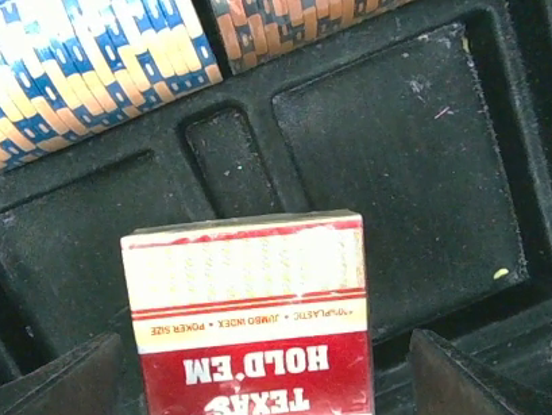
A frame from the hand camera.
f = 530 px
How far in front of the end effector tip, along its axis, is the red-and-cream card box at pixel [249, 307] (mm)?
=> 6 millimetres
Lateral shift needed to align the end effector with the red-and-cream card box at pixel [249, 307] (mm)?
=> Left 5 millimetres
